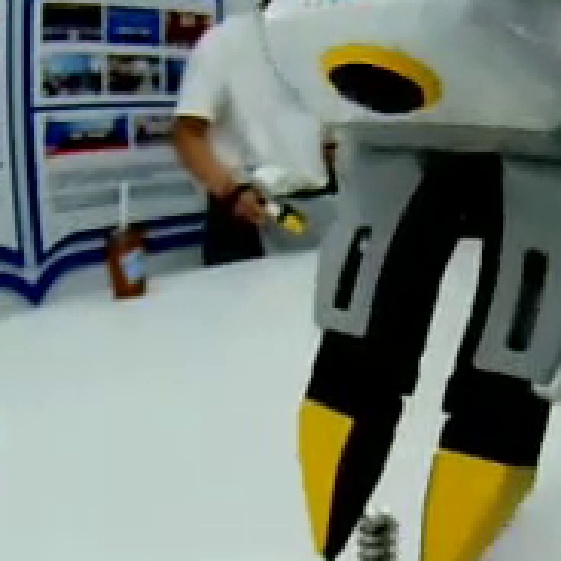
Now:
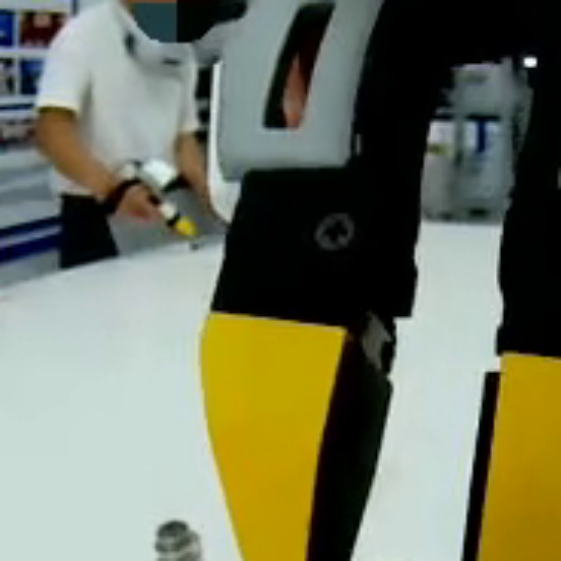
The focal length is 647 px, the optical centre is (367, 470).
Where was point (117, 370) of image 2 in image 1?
[278, 368]
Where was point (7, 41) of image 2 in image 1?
[153, 39]
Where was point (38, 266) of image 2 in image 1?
[181, 260]
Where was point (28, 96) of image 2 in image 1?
[172, 95]
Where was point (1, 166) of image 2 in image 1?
[146, 160]
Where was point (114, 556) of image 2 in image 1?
[289, 539]
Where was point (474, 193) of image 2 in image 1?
out of view
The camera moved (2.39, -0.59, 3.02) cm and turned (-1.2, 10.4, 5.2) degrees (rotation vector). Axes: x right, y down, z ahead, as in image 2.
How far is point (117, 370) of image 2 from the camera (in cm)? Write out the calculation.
In image 1: (278, 368)
Lens distortion: too large to triangulate
Depth ~ 54.6 cm
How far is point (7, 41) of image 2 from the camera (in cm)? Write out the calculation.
In image 1: (153, 39)
Lens distortion: too large to triangulate
Depth ~ 184.0 cm
